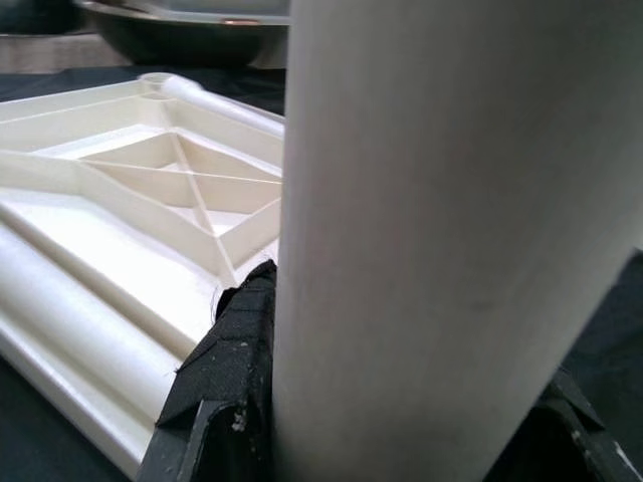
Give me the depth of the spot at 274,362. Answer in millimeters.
Maybe 61 mm.
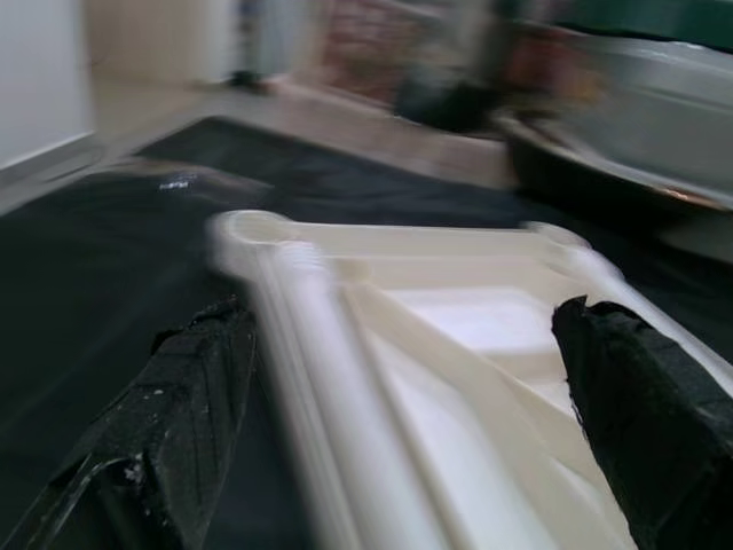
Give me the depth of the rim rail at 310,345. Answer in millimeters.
Maybe 250 mm.
